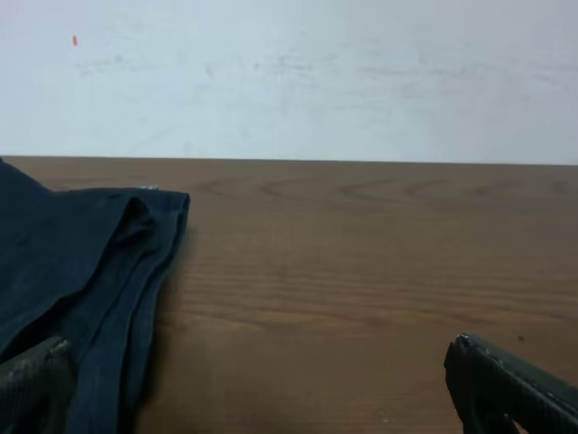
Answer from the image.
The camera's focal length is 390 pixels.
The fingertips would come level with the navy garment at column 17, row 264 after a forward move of 15.5cm.
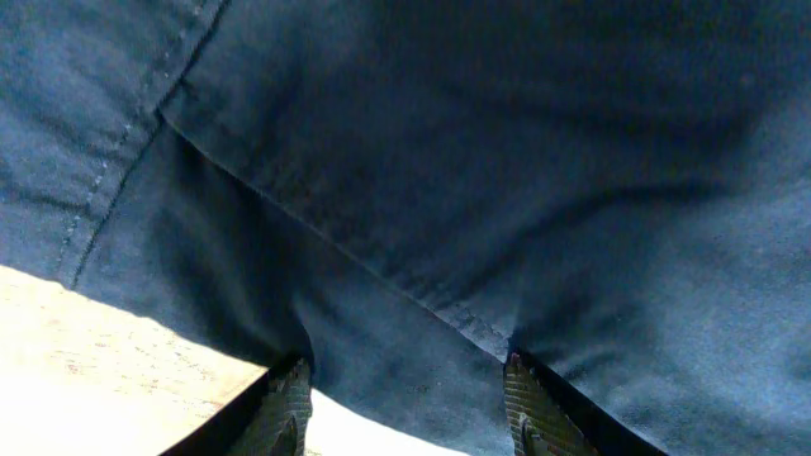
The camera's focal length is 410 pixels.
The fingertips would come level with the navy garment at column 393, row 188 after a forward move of 0.6cm.
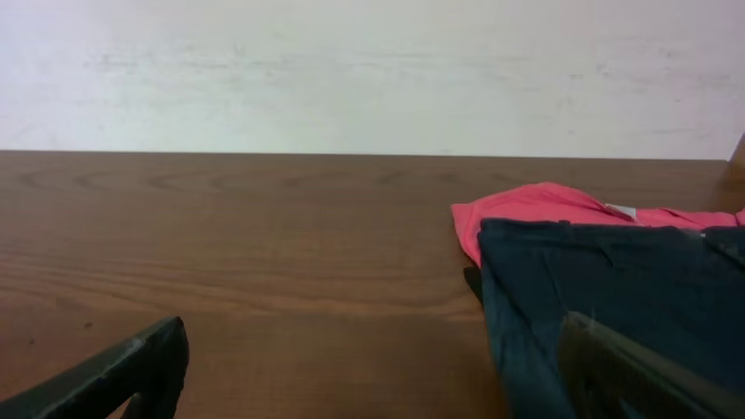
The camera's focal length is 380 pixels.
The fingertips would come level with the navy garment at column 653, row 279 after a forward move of 20.0cm.
